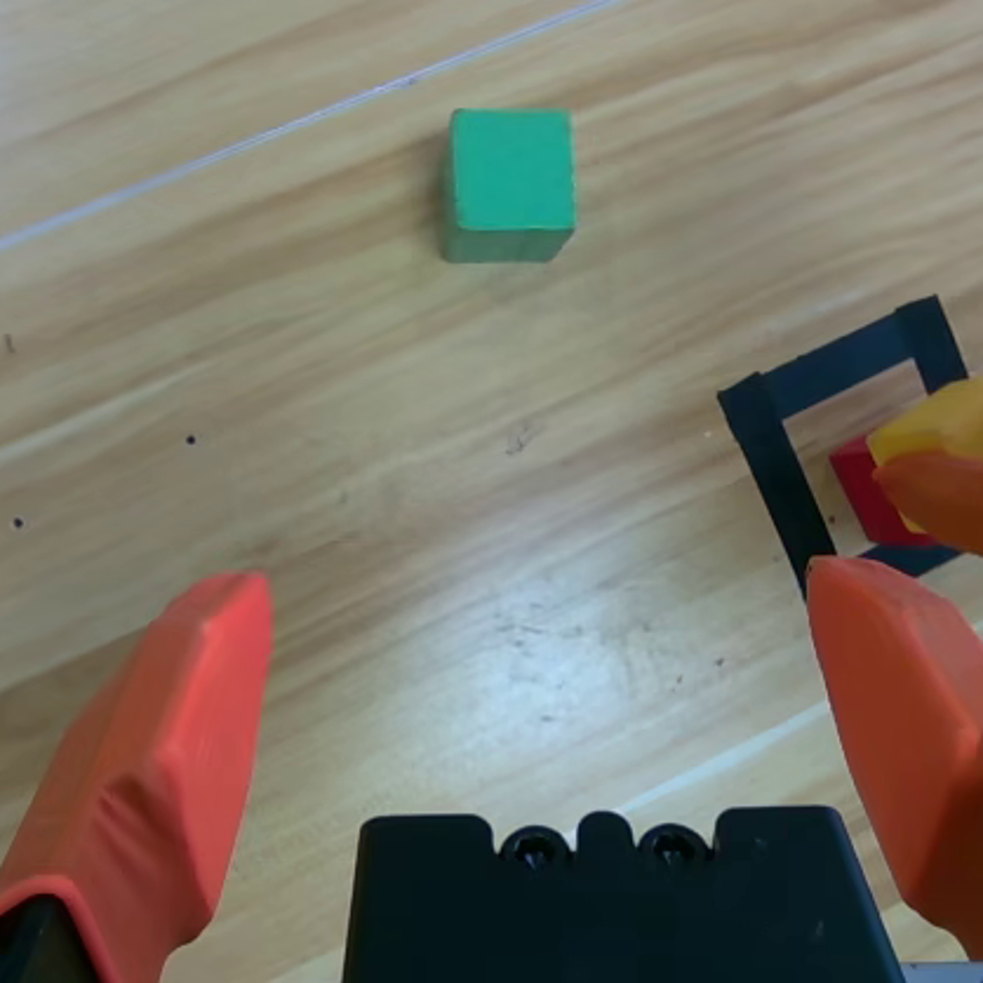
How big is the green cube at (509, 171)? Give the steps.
True span ≈ 5.2 cm
Edges: (509, 109), (509, 262)
Apparent span = 262 - 109 = 153 px
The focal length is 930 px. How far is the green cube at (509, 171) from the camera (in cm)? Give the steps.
Depth = focal length * true span / apparent span = 930 * 5.2 / 153 = 31.6 cm
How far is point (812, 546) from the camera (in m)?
0.368
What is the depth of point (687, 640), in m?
0.362
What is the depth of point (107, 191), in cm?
32.7
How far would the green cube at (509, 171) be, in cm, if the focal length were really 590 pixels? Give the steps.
Depth = focal length * true span / apparent span = 590 * 5.2 / 153 = 20.1 cm
